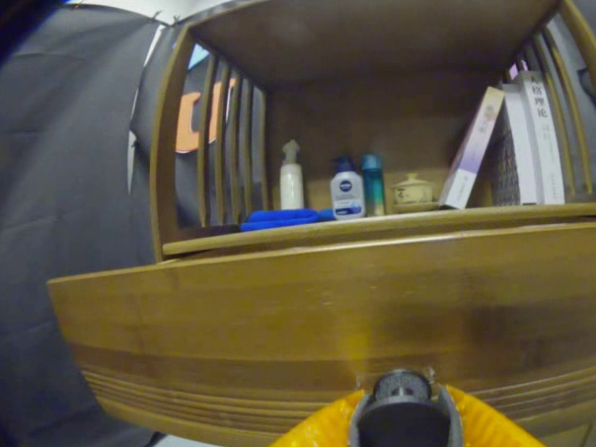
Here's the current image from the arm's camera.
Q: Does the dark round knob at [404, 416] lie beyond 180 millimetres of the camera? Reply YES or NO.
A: NO.
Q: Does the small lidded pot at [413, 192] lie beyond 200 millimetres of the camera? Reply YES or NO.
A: YES.
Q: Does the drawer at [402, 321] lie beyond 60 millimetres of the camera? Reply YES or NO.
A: YES.
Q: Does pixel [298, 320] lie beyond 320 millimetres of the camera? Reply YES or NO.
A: NO.
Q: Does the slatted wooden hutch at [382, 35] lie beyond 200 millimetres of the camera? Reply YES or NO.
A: YES.
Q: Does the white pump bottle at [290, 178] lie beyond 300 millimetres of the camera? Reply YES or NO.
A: YES.
